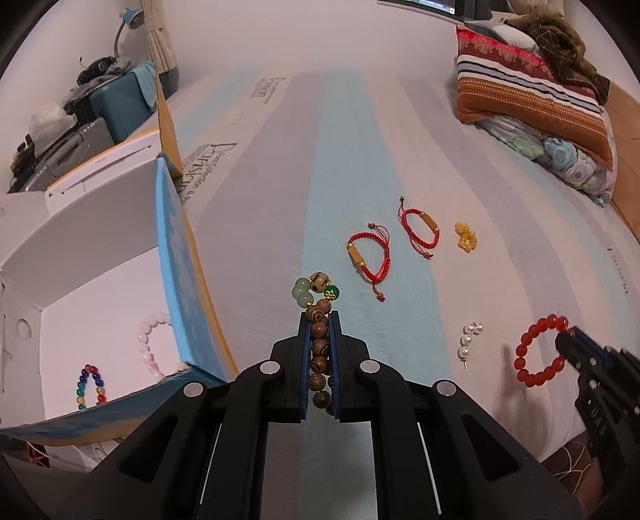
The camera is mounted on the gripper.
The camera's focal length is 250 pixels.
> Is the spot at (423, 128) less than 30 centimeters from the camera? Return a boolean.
false
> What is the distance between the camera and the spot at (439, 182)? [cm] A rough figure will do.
39 centimeters
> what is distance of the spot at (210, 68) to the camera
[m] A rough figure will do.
0.83 meters
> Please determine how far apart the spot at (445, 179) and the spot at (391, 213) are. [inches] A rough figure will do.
7 inches
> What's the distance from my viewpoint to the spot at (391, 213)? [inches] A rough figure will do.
13 inches
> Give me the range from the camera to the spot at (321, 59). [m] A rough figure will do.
0.83 meters
